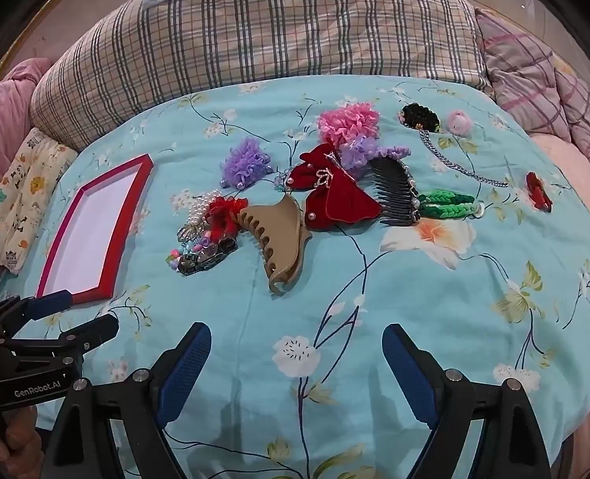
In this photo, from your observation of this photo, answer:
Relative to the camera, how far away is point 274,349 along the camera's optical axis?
0.158m

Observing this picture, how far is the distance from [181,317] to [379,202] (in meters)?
0.223

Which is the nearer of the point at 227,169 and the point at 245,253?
the point at 245,253

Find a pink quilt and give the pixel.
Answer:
(0,120)

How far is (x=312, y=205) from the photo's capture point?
0.255 metres

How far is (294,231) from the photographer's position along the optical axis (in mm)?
207

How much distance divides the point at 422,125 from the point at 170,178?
42.0 centimetres

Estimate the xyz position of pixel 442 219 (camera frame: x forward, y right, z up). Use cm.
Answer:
(21.5, 15.1, 2.3)

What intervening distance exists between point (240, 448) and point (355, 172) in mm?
273

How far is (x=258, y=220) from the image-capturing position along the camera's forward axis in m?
0.231

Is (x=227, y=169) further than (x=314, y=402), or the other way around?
(x=227, y=169)

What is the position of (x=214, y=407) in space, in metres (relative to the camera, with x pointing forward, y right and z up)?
(0.140, -0.060, -0.123)

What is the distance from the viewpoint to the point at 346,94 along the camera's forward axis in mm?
398

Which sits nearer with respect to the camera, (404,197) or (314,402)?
(314,402)

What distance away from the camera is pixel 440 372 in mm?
67

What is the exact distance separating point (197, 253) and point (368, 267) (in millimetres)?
187

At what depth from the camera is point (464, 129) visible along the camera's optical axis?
0.290m

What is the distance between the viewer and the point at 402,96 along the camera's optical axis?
37.4 cm
